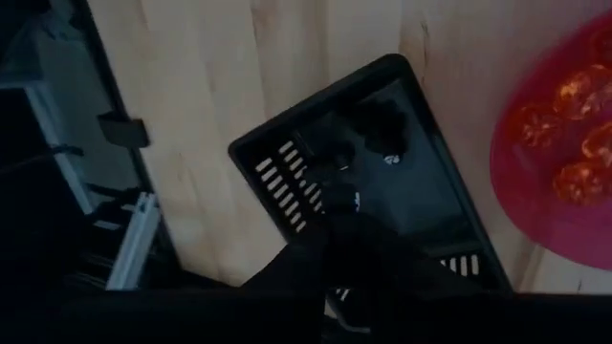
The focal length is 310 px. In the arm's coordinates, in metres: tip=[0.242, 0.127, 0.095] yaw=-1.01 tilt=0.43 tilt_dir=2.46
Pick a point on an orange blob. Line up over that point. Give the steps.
Orange blob: at (580, 182)
Going straight down, the gripper lands at: (389, 136)
Error right in the image ≈ 0.099 m
Error up in the image ≈ -0.013 m
Image right, in the arm's axes = (cos(yaw), sin(yaw)) = (cos(-1.01), sin(-1.01)) = (0.532, -0.847)
Image up, in the arm's axes = (-sin(yaw), cos(yaw)) = (0.847, 0.532)
Move = error right × image right + error up × image up = 0.099 × (0.532, -0.847) + (-0.013) × (0.847, 0.532) = (0.042, -0.091) m
New position = tip + move = (0.242, 0.127) + (0.042, -0.091) = (0.284, 0.036) m
Distance to move = √(0.042² + (-0.091)²) = 0.100 m
Lined up to begin with (within 0.02 m)? 0.100 ≥ 0.02, so no
